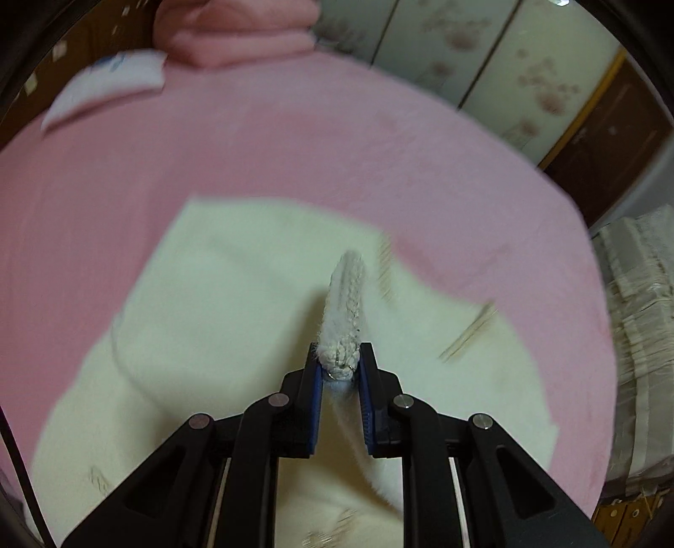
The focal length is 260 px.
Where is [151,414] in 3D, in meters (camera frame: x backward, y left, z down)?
(-0.152, 0.146, 0.102)

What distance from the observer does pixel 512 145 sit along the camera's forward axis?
1284mm

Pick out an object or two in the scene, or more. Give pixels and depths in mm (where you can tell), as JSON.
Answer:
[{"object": "white fleece jacket", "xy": [219, 304]}, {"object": "braided cuff", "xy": [343, 312], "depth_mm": 133}]

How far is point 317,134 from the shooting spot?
0.45 metres

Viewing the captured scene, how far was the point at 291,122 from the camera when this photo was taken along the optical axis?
0.46 meters

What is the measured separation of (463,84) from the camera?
1.17 meters

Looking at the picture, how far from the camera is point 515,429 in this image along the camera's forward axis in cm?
22.1

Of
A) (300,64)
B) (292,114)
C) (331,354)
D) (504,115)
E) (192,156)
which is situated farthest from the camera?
(504,115)

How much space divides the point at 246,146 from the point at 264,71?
53.9 cm

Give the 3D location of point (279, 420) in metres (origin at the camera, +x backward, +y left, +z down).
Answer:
(-0.072, 0.017, 0.041)

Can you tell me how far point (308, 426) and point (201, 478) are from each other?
3.6 centimetres

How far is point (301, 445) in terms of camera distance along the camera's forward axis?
65mm

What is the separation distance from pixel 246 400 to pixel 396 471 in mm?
122

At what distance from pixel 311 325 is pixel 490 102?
72.67 inches

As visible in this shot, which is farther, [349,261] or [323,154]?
[323,154]

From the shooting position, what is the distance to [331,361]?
0.11 meters

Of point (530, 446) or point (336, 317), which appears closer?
point (336, 317)

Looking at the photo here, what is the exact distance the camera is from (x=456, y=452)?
0.198 feet
